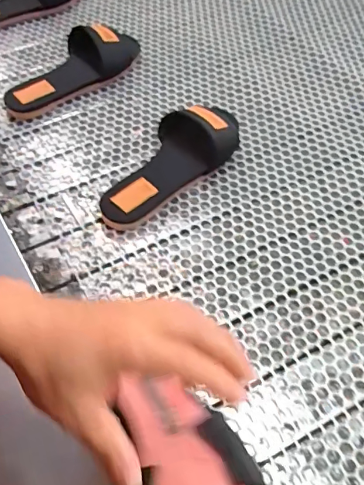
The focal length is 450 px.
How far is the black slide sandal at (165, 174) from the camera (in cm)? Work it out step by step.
Opposite edges: (99, 209), (234, 117)
True size ~ 21.6 cm
Size in pixels = sqrt((234 - 99)**2 + (209 - 117)**2) = 163 px
Distance = focal length * true size / size in pixels = 450 * 21.6 / 163 = 59.6 cm
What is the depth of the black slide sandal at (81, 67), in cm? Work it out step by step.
Opposite edges: (4, 104), (137, 41)
True size ~ 22.6 cm
Size in pixels = sqrt((137 - 4)**2 + (104 - 41)**2) = 147 px
Distance = focal length * true size / size in pixels = 450 * 22.6 / 147 = 69.2 cm
